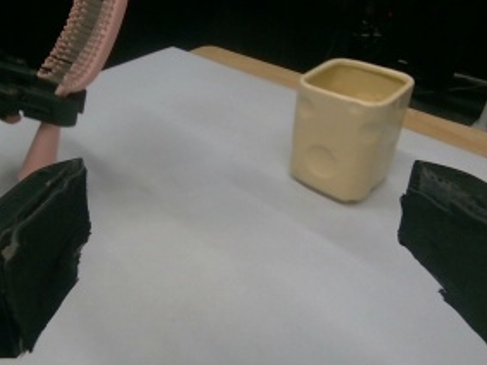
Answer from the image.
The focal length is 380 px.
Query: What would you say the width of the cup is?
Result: 9.6 cm.
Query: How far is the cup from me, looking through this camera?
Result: 31.4 cm.
